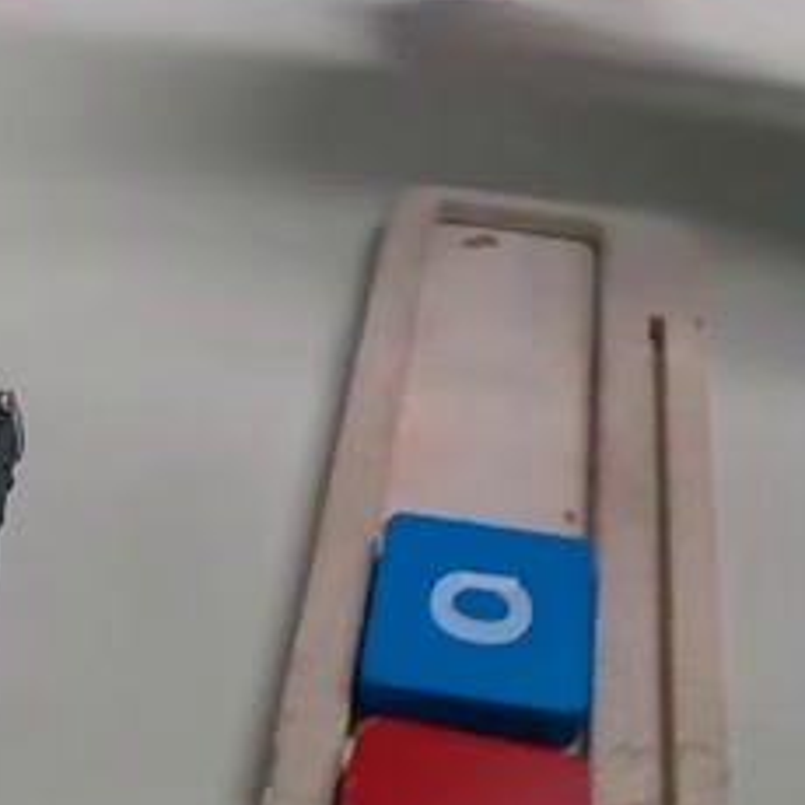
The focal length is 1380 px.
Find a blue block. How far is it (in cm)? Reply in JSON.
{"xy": [484, 610], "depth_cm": 19.6}
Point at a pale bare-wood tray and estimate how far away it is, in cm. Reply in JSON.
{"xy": [530, 355], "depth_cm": 25.1}
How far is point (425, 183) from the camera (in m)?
0.290
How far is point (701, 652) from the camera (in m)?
0.202
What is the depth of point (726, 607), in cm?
21.2
